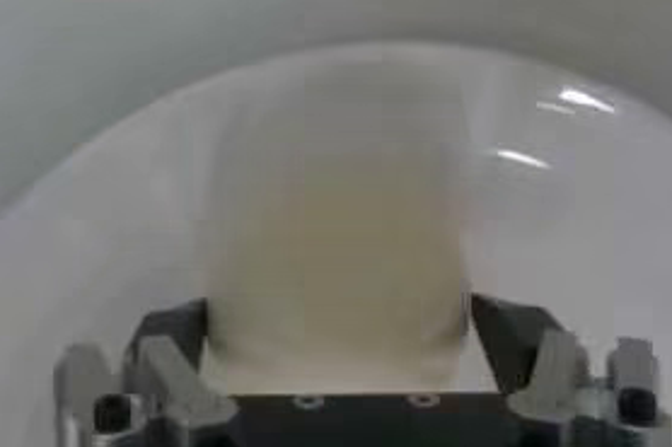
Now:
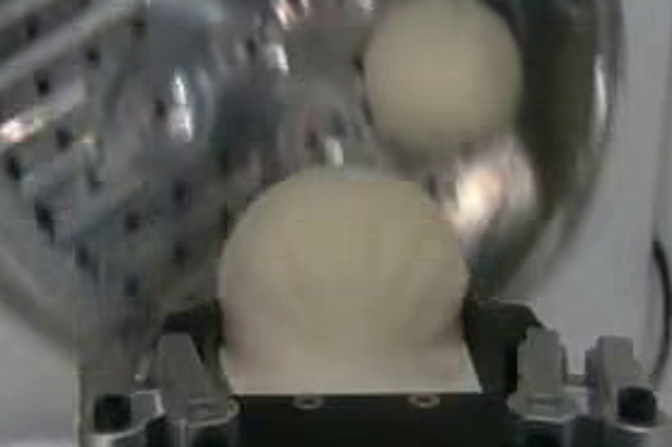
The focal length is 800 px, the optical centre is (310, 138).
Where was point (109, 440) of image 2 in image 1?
on the gripper
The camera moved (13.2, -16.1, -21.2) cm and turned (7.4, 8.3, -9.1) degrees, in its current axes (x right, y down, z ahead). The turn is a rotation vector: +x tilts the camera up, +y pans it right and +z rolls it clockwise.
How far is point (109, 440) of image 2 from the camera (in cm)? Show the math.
Same point in image 1: it moves with the camera, so can't triangulate
Estimated depth ≈ 14.3 cm
